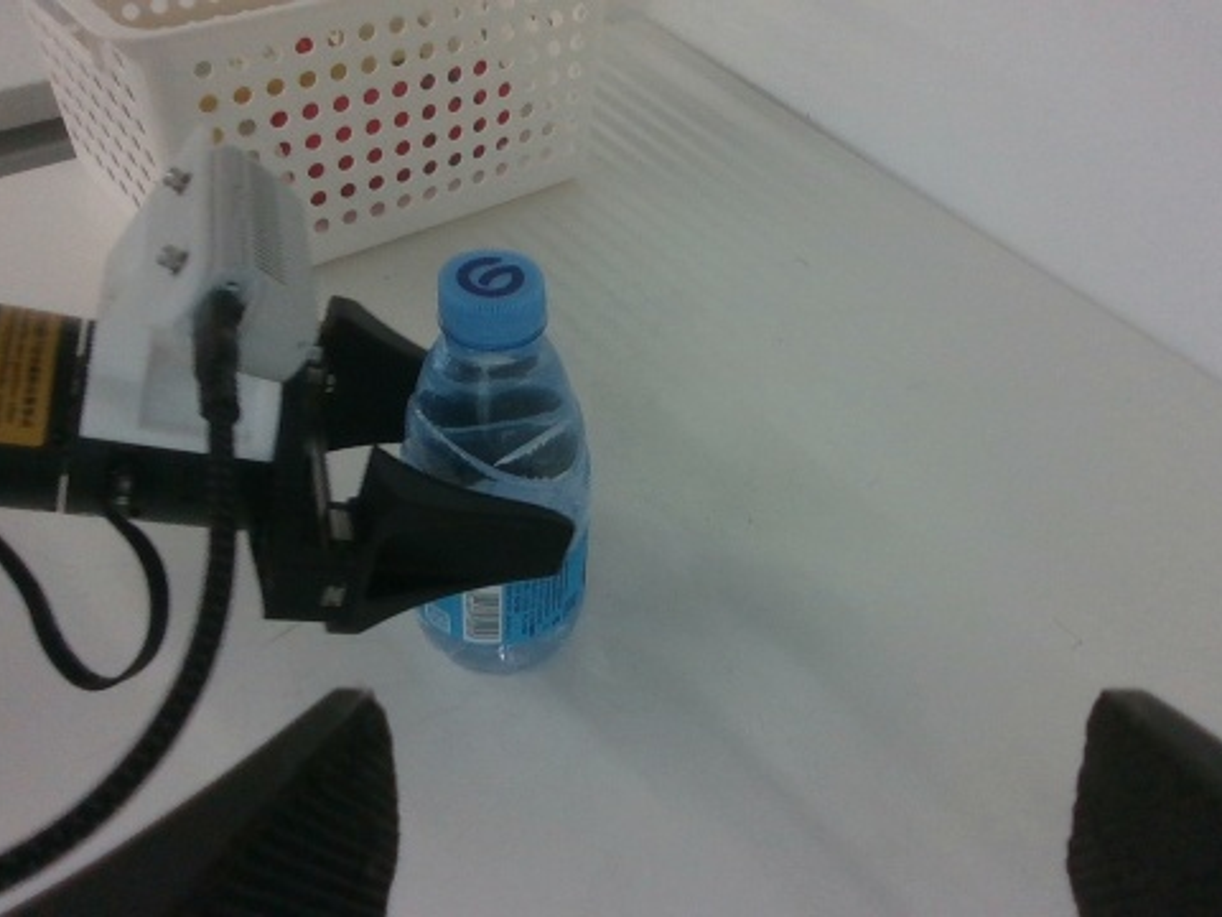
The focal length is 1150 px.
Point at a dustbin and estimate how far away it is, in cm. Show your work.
Position in the image: (352, 103)
Endpoints: (67, 131), (579, 131)
Apparent size = 579 − 67 = 512 px
Real size ≈ 27.0 cm
Distance = focal length × real size / apparent size = 1150 × 27.0 / 512 = 60.6 cm
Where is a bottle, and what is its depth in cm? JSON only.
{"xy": [505, 485], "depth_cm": 35.5}
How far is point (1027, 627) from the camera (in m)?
0.485
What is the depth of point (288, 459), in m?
0.316
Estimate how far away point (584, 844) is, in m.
0.394
